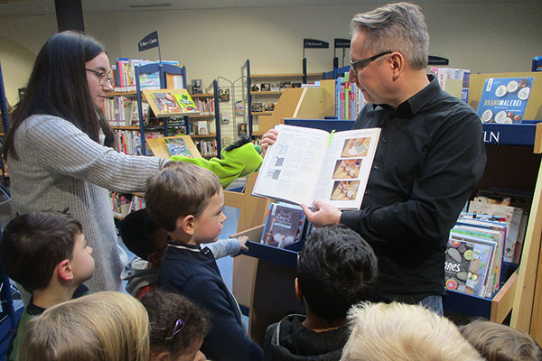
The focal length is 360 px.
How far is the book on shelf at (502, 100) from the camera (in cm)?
185.4
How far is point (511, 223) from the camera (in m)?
1.751
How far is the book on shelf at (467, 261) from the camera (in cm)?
152.2
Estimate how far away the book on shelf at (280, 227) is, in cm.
195.2
